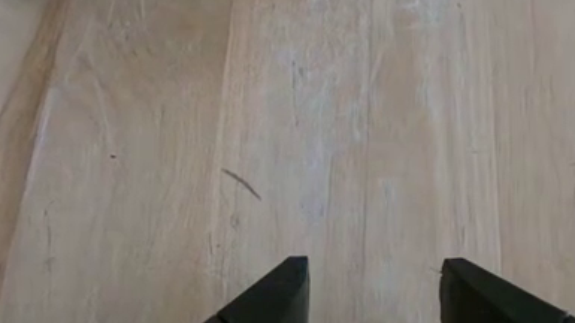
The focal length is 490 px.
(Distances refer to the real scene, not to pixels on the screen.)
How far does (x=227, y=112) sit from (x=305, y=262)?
0.199ft

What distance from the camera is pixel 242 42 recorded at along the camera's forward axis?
154mm

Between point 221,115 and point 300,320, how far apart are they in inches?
2.95

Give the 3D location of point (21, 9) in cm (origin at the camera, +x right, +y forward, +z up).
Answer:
(-7.4, 14.4, 4.2)

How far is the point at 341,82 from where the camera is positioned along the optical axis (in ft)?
0.513

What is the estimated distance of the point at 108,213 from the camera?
131 millimetres

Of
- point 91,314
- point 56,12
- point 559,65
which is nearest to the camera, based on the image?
point 91,314

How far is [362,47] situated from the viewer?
162 millimetres

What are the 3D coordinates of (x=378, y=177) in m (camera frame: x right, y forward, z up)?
(0.028, 0.149, -0.005)

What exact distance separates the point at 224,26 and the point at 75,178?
0.063 metres

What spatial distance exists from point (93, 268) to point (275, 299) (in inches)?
2.60

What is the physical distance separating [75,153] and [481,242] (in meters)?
0.122

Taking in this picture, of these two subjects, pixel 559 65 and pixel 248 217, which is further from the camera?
pixel 559 65

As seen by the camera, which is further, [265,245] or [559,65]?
[559,65]

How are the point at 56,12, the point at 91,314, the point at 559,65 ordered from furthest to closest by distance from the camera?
the point at 559,65, the point at 56,12, the point at 91,314

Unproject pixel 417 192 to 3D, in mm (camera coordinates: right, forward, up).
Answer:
(41, 149, -10)

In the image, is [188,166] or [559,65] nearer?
[188,166]

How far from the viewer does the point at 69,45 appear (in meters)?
0.143

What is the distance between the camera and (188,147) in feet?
0.461

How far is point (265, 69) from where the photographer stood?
153 millimetres

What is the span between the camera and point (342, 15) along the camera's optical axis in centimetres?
16.4

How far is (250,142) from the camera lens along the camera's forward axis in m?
0.144

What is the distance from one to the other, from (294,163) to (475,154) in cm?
6.2
